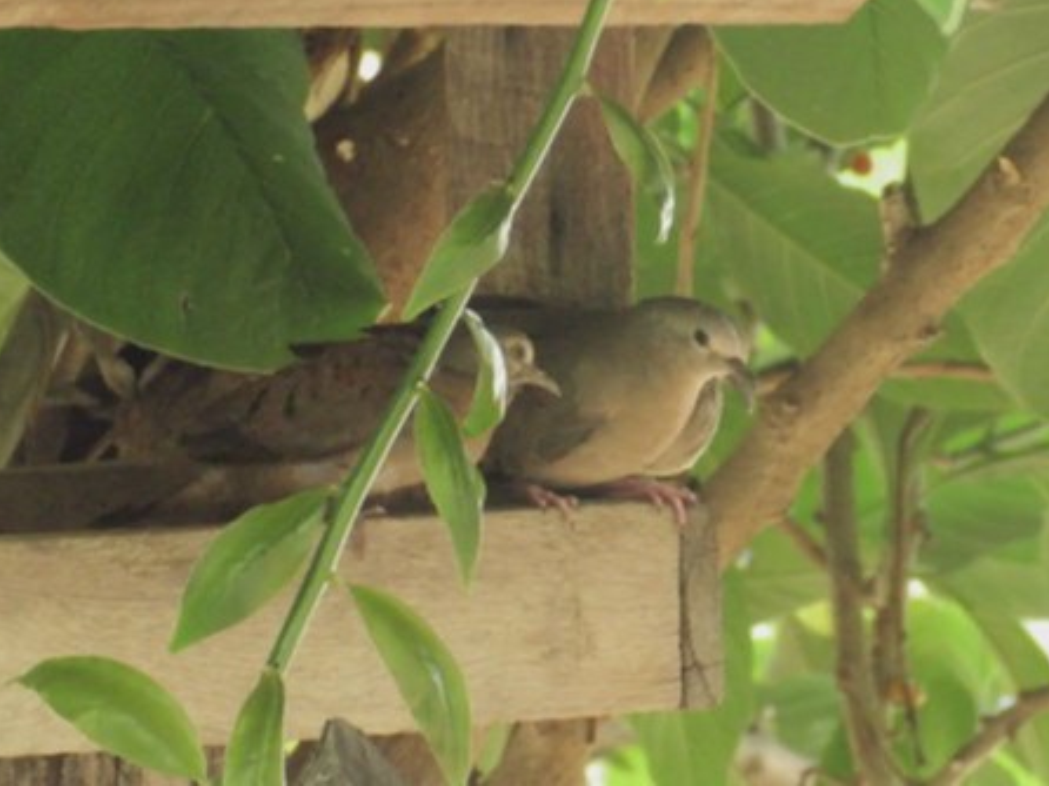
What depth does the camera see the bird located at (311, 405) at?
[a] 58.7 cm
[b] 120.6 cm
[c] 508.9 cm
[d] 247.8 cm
b
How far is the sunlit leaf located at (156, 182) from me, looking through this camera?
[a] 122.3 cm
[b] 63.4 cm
a
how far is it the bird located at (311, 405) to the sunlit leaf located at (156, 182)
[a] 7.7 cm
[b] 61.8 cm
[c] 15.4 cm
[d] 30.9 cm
a
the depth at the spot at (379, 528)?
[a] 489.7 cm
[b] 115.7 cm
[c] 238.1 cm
b
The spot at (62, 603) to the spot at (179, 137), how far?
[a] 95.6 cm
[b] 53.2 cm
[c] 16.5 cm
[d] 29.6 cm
c
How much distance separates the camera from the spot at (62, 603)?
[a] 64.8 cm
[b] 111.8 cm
b
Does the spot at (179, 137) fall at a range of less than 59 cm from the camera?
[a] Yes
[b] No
b
